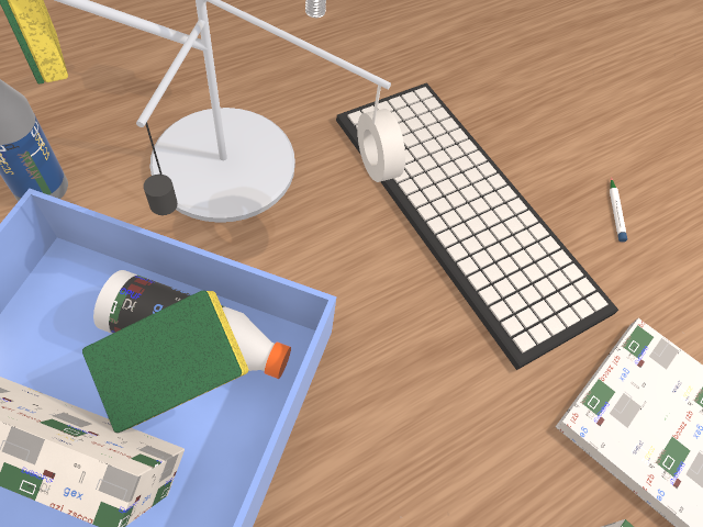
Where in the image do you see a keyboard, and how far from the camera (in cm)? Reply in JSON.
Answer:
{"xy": [486, 232], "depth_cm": 64.4}

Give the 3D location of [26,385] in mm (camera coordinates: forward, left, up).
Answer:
(533, 286, -108)

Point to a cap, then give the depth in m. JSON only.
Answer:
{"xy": [160, 194], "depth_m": 0.499}

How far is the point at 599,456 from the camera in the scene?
1.771 ft

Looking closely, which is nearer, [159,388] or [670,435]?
[159,388]

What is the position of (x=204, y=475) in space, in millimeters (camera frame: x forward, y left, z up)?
(508, 123, -179)

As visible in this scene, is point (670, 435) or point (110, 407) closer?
point (110, 407)

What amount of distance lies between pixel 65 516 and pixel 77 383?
11.1 cm

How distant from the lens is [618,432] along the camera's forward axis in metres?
0.543

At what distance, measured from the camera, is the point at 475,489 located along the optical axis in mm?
524

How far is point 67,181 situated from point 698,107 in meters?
0.786

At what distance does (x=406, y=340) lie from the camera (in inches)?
23.23

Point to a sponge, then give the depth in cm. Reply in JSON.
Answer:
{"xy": [165, 360], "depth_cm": 47.6}

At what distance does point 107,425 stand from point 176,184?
0.265 m

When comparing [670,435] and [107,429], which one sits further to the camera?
[670,435]

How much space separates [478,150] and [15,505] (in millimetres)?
571

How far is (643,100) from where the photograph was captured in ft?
2.610

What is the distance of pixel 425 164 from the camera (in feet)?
2.247

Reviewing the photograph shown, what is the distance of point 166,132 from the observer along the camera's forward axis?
0.680 m

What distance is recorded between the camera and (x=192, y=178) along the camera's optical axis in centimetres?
65.0
